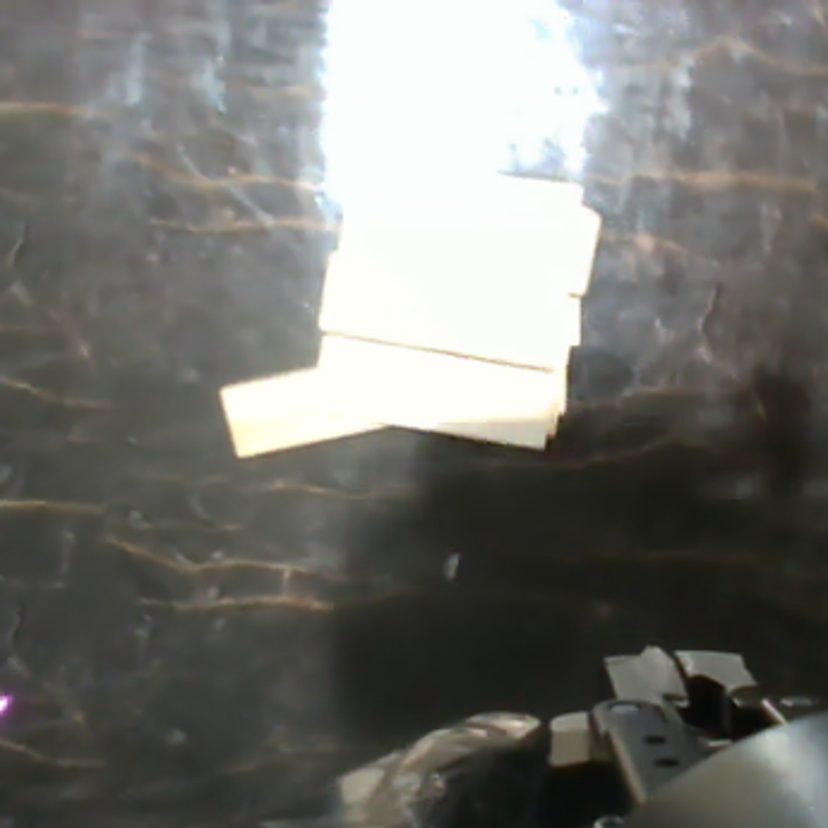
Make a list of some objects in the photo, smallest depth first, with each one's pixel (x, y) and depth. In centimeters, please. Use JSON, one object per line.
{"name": "white wooden block", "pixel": [493, 246], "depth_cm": 33.7}
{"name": "white wooden block", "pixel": [440, 306], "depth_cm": 34.1}
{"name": "white wooden block", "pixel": [390, 385], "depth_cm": 34.6}
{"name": "white wooden block", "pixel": [303, 406], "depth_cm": 37.1}

